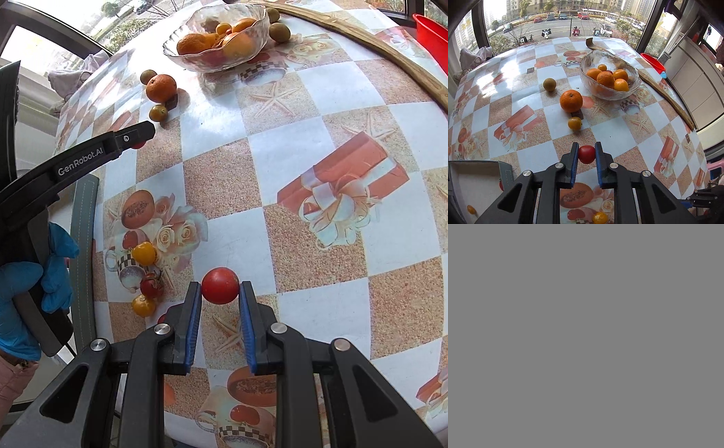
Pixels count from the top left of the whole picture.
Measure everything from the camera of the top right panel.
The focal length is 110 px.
(1) How wide is the small yellow tomato near [574, 123] from the gripper's point of view in centimetres? No need to be exact. Tell me briefly.
Solution: 2 centimeters, roughly.
(2) How far does the checkered tabletop near [629, 141] sit from the greenish round fruit near [549, 84] in centimetres? No need to be exact. Tell me briefly.
Solution: The distance is about 18 centimeters.
